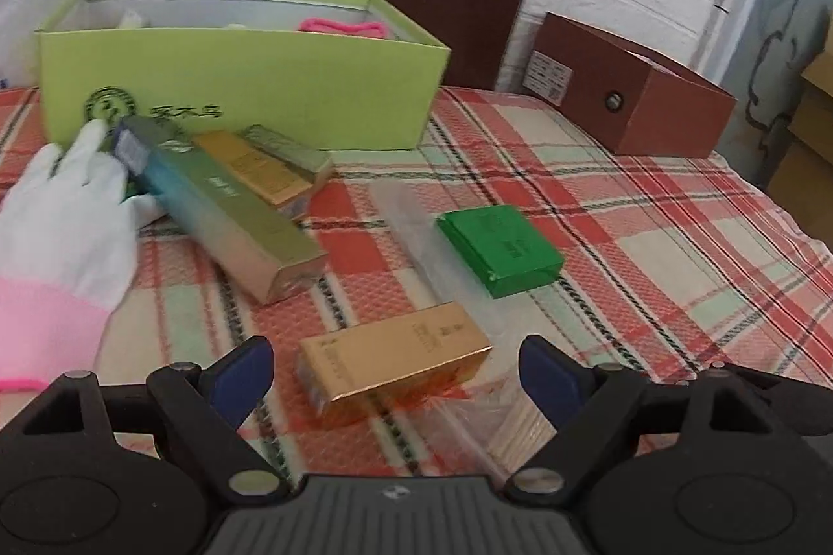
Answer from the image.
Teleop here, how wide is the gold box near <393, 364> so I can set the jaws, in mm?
34 mm
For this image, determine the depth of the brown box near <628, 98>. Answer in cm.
46.5 cm
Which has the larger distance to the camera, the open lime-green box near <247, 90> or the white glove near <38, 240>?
The open lime-green box
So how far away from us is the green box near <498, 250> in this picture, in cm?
27.5 cm
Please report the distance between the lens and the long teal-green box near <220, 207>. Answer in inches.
8.6 in
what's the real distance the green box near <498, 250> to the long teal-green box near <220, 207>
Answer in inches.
6.1 in
